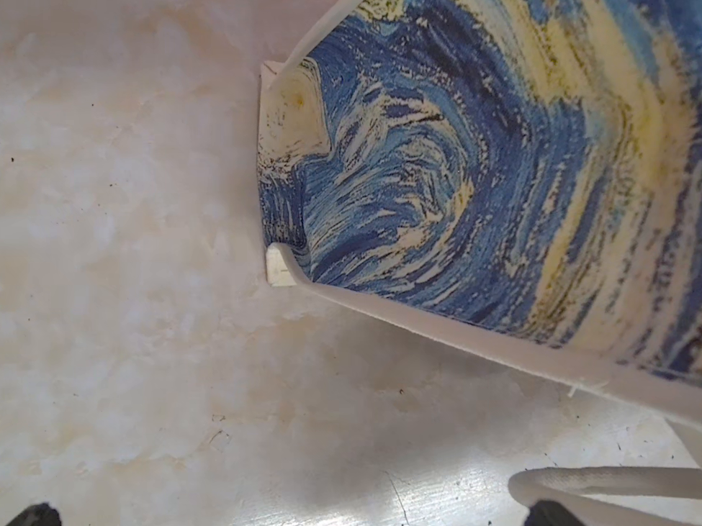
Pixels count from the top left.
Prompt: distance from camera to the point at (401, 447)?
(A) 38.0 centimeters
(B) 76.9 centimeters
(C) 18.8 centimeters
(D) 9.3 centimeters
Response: (A) 38.0 centimeters

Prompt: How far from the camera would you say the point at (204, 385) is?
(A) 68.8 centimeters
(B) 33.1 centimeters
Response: (B) 33.1 centimeters

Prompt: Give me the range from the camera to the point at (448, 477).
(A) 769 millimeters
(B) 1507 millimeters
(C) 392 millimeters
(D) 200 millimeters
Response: (C) 392 millimeters

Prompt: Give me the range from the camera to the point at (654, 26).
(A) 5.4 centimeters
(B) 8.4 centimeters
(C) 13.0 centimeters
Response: (C) 13.0 centimeters

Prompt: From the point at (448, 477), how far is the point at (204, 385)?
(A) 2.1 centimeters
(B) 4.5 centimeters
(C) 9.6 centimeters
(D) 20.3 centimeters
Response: (D) 20.3 centimeters

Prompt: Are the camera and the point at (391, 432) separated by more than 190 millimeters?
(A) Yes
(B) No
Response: (A) Yes

